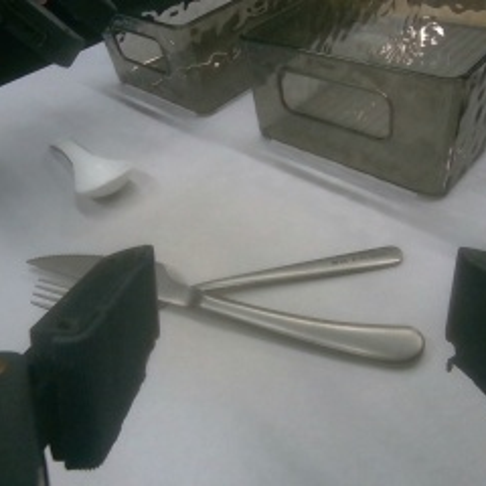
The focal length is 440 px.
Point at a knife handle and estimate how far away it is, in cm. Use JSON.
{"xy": [383, 343], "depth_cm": 19.8}
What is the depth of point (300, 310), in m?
0.223
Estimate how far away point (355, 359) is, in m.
0.199
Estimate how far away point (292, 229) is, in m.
0.264
